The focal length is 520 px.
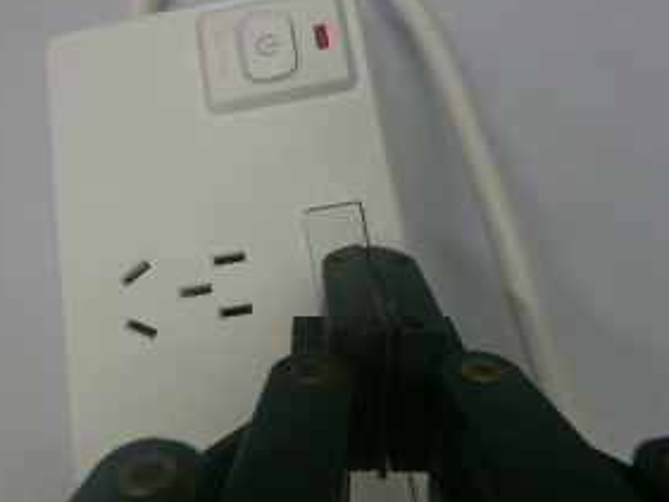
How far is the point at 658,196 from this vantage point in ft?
0.468

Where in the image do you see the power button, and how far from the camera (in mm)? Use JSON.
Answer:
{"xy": [258, 48], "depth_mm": 129}

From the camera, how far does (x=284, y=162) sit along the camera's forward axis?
126 mm

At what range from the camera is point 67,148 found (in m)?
0.133

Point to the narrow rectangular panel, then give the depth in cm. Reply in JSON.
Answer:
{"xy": [334, 229], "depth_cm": 12.2}

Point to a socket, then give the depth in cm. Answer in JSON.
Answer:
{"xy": [186, 291], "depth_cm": 12.2}

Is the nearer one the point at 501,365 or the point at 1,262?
the point at 501,365

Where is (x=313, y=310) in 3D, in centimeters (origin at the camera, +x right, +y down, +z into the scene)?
(-0.5, 1.4, 11.9)

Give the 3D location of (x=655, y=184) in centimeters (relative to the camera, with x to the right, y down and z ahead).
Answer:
(8.7, -1.8, 14.3)

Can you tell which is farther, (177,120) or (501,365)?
(177,120)

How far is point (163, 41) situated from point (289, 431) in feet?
0.372

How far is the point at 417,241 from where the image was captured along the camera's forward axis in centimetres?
14.5

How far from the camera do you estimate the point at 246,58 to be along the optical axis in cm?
12.9

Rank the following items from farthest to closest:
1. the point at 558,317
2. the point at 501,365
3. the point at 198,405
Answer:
the point at 558,317 → the point at 198,405 → the point at 501,365

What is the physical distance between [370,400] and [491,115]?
0.339ft

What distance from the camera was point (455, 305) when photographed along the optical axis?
141 millimetres

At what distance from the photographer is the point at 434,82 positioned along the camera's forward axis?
14.2 cm

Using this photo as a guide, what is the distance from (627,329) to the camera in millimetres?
137

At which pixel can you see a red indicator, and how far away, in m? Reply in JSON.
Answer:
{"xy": [324, 36], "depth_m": 0.129}

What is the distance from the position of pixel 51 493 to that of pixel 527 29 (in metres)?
0.190

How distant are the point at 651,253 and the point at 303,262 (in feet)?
0.307
